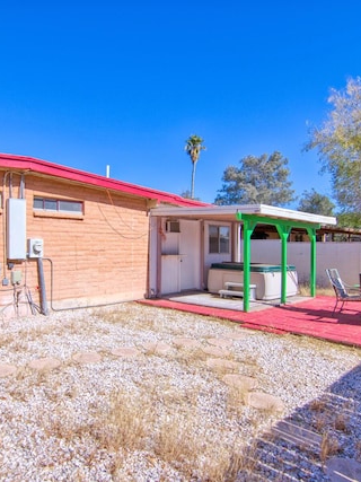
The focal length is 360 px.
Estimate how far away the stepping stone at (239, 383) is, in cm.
428.1
